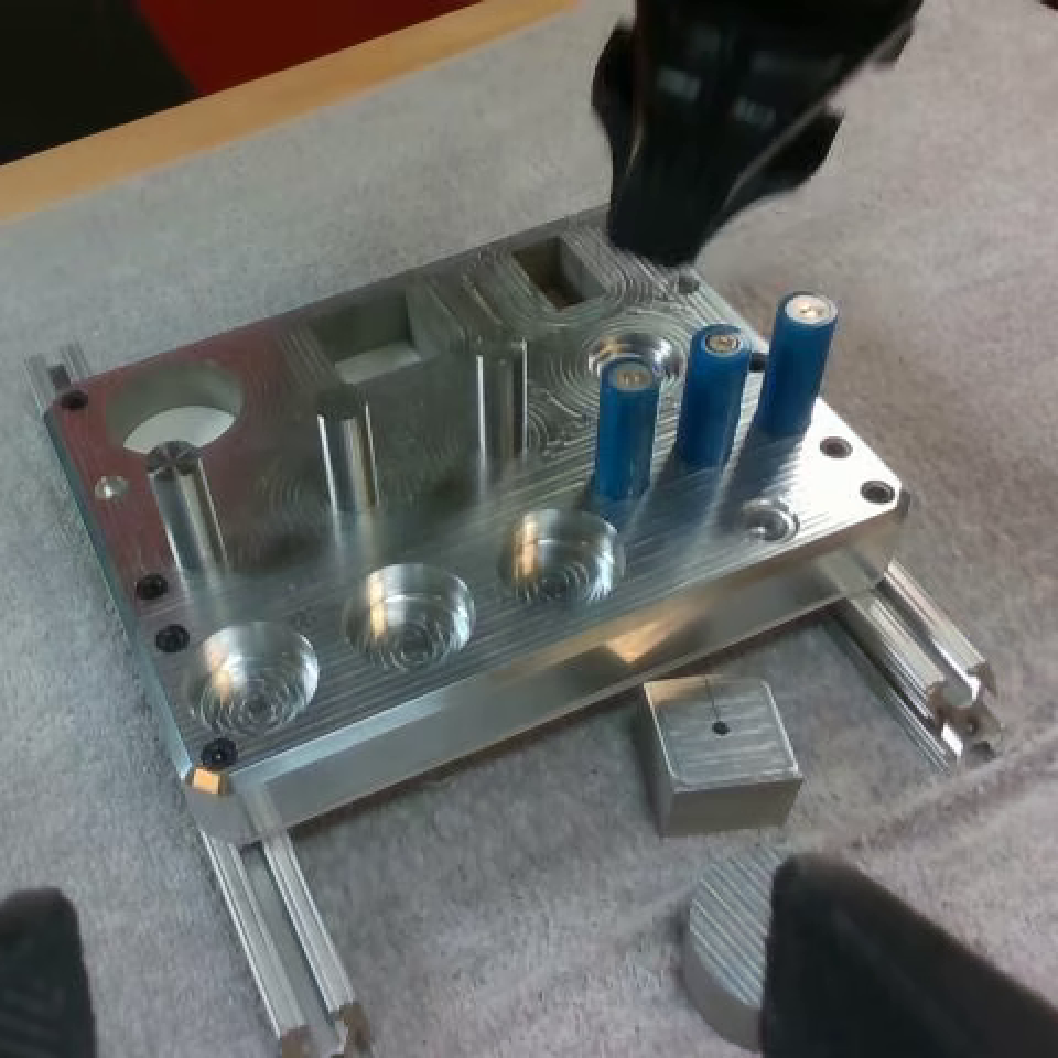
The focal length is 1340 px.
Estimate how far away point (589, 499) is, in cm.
43.6
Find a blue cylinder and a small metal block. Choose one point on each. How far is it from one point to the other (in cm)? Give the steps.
Blue cylinder: at (805, 318), depth ≈ 41.3 cm
Small metal block: at (713, 739), depth ≈ 40.9 cm
Gap in the image plane ≈ 13.2 cm
Depth gap = 41.3 − 40.9 = 0.4 cm
Total distance = √(gap in the image plane² + depth gap²) = √(13.2² + 0.4²) = 13.2 cm
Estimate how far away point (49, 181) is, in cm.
67.5
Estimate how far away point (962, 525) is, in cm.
49.0
